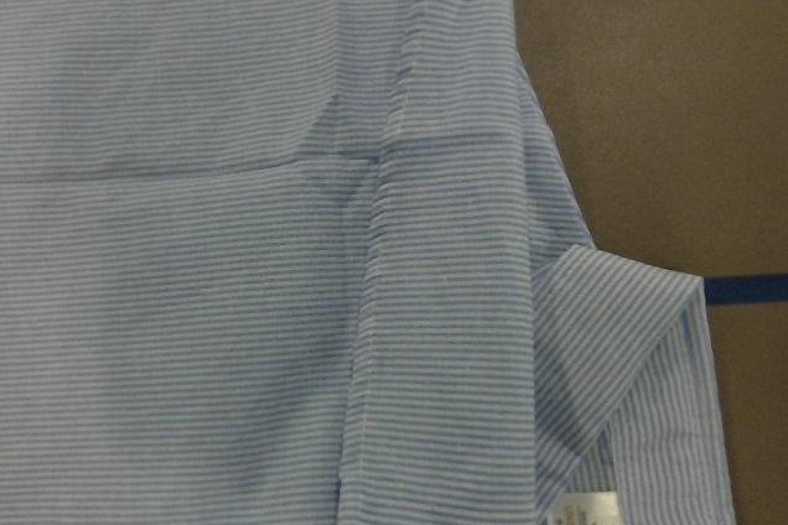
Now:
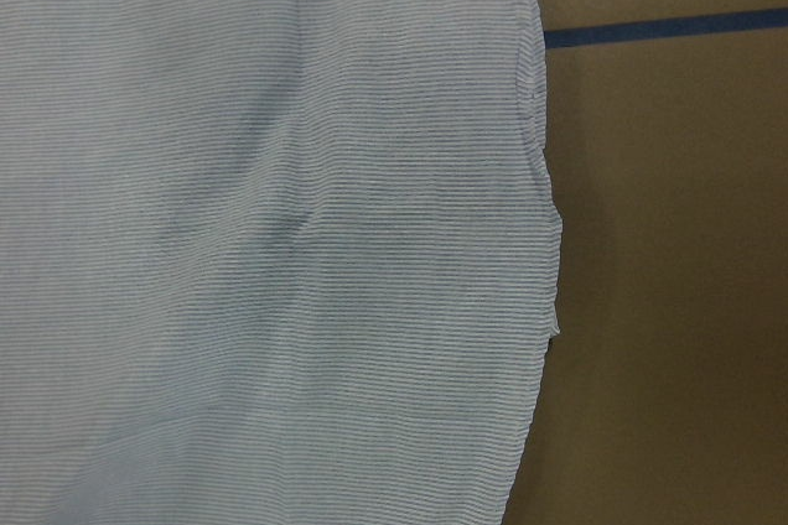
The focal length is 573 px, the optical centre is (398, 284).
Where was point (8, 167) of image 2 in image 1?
out of view
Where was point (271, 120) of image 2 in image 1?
[298, 412]
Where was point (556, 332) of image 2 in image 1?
out of view
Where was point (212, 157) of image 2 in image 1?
[200, 467]
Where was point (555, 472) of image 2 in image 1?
out of view
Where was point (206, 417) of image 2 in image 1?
out of view
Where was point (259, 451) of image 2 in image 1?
out of view
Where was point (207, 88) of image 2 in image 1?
[196, 355]
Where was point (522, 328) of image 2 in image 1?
out of view
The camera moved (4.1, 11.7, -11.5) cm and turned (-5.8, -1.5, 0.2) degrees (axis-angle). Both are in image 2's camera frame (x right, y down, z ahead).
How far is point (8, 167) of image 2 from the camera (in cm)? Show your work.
Same point in image 1: out of view, so can't triangulate
Estimated depth ≈ 34.4 cm
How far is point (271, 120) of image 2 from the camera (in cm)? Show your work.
Same point in image 1: (298, 412)
Lens distortion: small
Without the rotation = (298, 412) rotated by (5.8, 1.5, -0.2) degrees = (315, 352)
Disparity in y = 352 - 120 = 232 px
Pixels from centre = 352 - 284 = 68 px
Depth = (focal length * move down - pixels from centre * move ahead) / disparity = (573 * 11.7 - 68 * (-11.5)) / 232 = (6704.1 - (-782)) / 232 = 7486.1 / 232 = 32.3 cm
